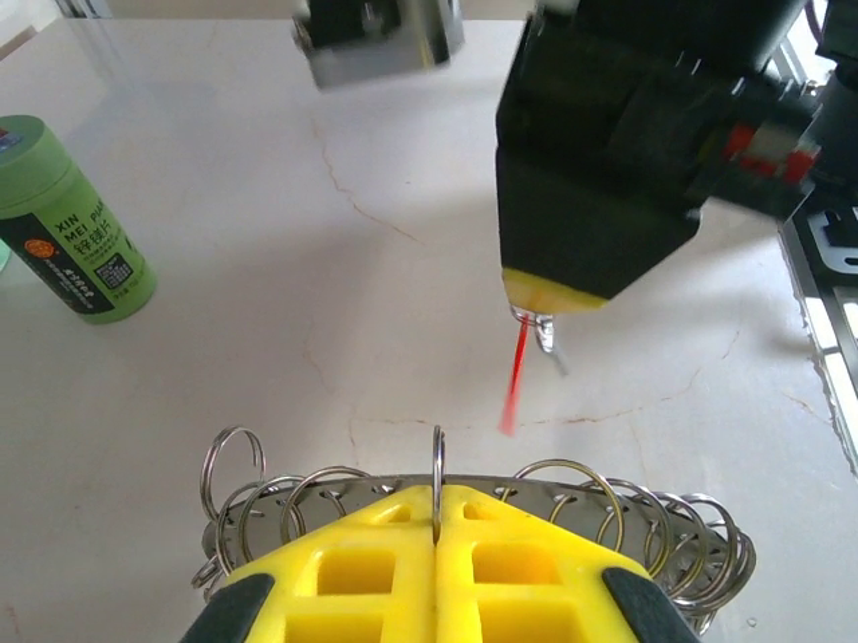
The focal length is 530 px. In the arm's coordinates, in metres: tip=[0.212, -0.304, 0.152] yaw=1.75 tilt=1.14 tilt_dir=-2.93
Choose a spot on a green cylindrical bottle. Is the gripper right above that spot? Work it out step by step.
Green cylindrical bottle: pixel (58, 224)
Spot straight below the gripper: (467, 640)
Error right in the picture ≈ -0.191 m
Error up in the picture ≈ 0.167 m
Picture right, in the arm's axes = (cos(yaw), sin(yaw)) = (cos(1.75), sin(1.75)) = (-0.178, 0.984)
Picture up, in the arm's axes = (-sin(yaw), cos(yaw)) = (-0.984, -0.178)
Move = error right · picture right + error up · picture up = -0.191 · (-0.178, 0.984) + 0.167 · (-0.984, -0.178) = (-0.130, -0.218) m
Goal = tip + move = (0.212, -0.304) + (-0.130, -0.218) = (0.082, -0.522) m
Length of the move = √((-0.130)² + (-0.218)²) = 0.254 m
Lined up (within 0.02 m)? 0.254 ≥ 0.02, so no
